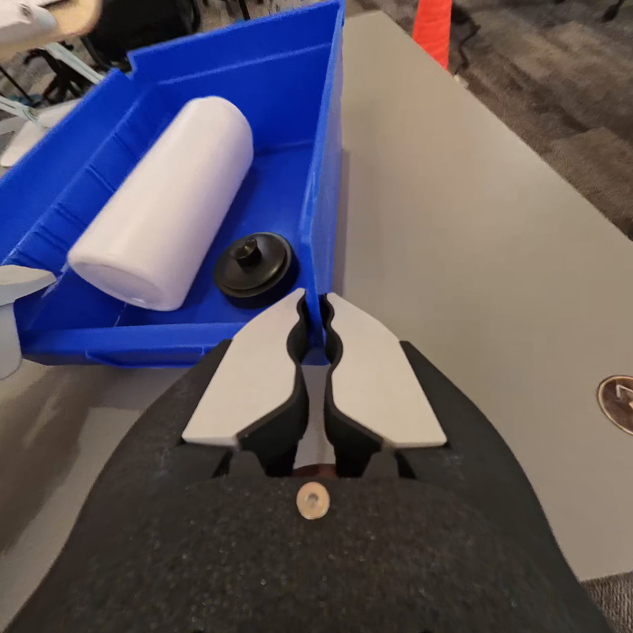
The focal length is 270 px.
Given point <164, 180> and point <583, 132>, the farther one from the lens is point <583, 132>.
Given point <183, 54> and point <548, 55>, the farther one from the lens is point <548, 55>.
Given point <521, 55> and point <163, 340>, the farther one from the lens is point <521, 55>.
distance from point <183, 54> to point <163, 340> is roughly 281 mm
